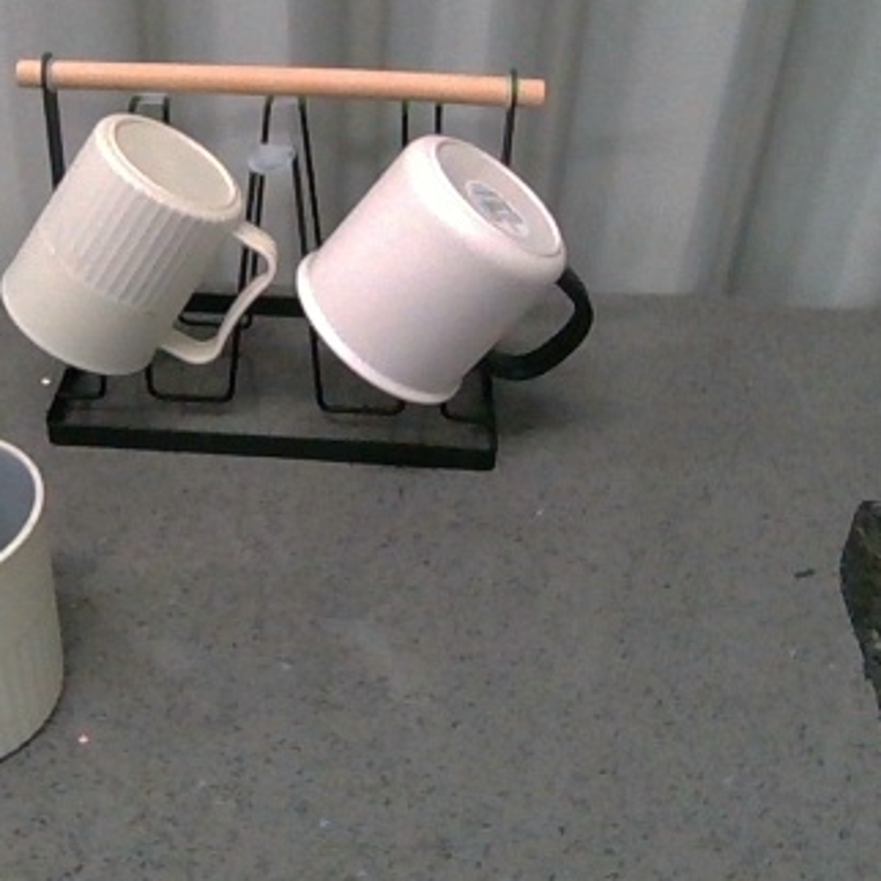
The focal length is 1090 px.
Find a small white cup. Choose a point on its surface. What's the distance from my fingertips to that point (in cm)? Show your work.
Where the fingertips would meet: pixel (368, 528), depth ≈ 10.0 cm
Small white cup: pixel (146, 209), depth ≈ 46.0 cm
Forward = object depth − fingertip depth = 46.0 − 10.0 = 36.0 cm
Right of the fingertips ≈ -6.6 cm
Down from the fingertips ≈ -5.4 cm
Straight-line distance = √(forward² + right² + down²) = √(36.0² + (-6.6)² + (-5.4)²) = 37.0 cm
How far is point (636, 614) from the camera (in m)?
0.458
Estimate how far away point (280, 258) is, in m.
0.554
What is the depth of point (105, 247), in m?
0.471
